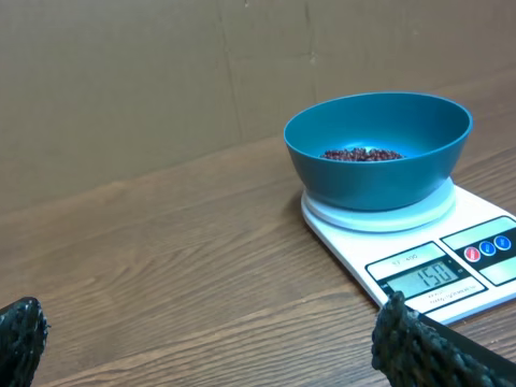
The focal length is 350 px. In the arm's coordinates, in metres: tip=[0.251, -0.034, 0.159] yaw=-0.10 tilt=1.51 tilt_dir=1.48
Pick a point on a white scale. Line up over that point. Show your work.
White scale: pixel (445, 248)
Going straight down, the gripper lands: below the image
Gap right in the image ≈ 0.166 m
Gap up in the image ≈ 0.161 m
Image right, in the arm's axes = (cos(yaw), sin(yaw)) = (cos(-0.10), sin(-0.10)) = (0.995, -0.100)
Image up, in the arm's axes = (-sin(yaw), cos(yaw)) = (0.100, 0.995)
Move = gap right × image right + gap up × image up = 0.166 × (0.995, -0.100) + 0.161 × (0.100, 0.995) = (0.181, 0.144) m
Goal = tip + move = (0.251, -0.034) + (0.181, 0.144) = (0.432, 0.110) m
Distance to move = √(0.181² + 0.144²) = 0.231 m
Lined up already (within 0.02 m)? 0.231 ≥ 0.02, so no
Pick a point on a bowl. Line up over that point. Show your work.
Bowl: pixel (416, 124)
Going straight down, the gripper lands: below the image
Gap right in the image ≈ 0.203 m
Gap up in the image ≈ 0.297 m
Image right, in the arm's axes = (cos(yaw), sin(yaw)) = (cos(-0.10), sin(-0.10)) = (0.995, -0.100)
Image up, in the arm's axes = (-sin(yaw), cos(yaw)) = (0.100, 0.995)
Move = gap right × image right + gap up × image up = 0.203 × (0.995, -0.100) + 0.297 × (0.100, 0.995) = (0.232, 0.275) m
Goal = tip + move = (0.251, -0.034) + (0.232, 0.275) = (0.483, 0.241) m
Distance to move = √(0.232² + 0.275²) = 0.360 m
Lined up already (within 0.02 m)? 0.360 ≥ 0.02, so no
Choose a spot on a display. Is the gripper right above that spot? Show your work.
Display: pixel (433, 274)
Going straight down, the gripper lands: below the image
Gap right in the image ≈ 0.146 m
Gap up in the image ≈ 0.140 m
Image right, in the arm's axes = (cos(yaw), sin(yaw)) = (cos(-0.10), sin(-0.10)) = (0.995, -0.100)
Image up, in the arm's axes = (-sin(yaw), cos(yaw)) = (0.100, 0.995)
Move = gap right × image right + gap up × image up = 0.146 × (0.995, -0.100) + 0.140 × (0.100, 0.995) = (0.159, 0.125) m
Goal = tip + move = (0.251, -0.034) + (0.159, 0.125) = (0.410, 0.091) m
Distance to move = √(0.159² + 0.125²) = 0.202 m
Lined up (within 0.02 m)? 0.202 ≥ 0.02, so no
